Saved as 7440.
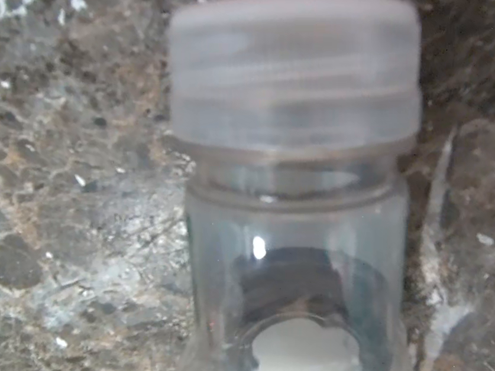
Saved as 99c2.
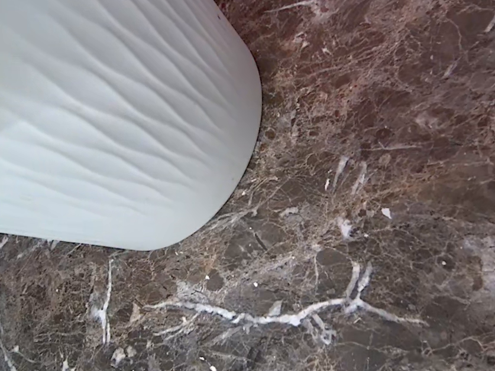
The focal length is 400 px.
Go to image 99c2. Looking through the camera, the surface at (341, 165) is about 29 centimeters away.
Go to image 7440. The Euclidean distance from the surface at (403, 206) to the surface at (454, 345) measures 4 centimeters.
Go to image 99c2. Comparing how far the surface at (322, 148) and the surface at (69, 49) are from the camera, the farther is the surface at (322, 148).
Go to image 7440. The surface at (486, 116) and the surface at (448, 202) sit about 2 centimeters from each other.
